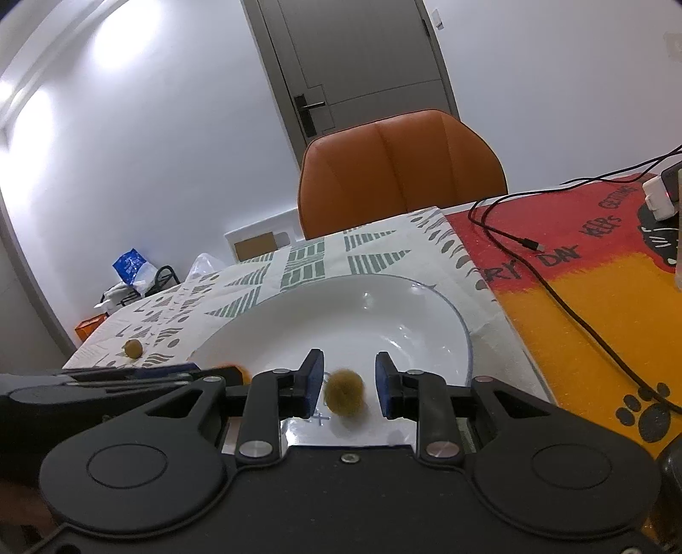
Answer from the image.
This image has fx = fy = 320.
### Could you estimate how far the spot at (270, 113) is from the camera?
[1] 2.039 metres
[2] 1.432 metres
2

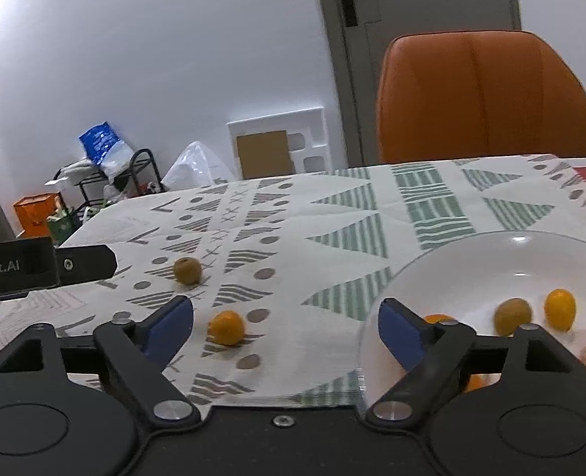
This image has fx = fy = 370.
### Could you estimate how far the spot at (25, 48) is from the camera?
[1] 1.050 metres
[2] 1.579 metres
2

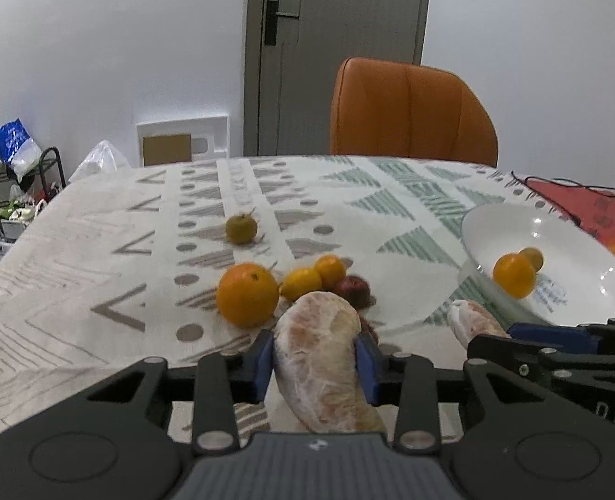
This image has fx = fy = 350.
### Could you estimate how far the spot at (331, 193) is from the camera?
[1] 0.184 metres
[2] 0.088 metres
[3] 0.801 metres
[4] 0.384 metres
4

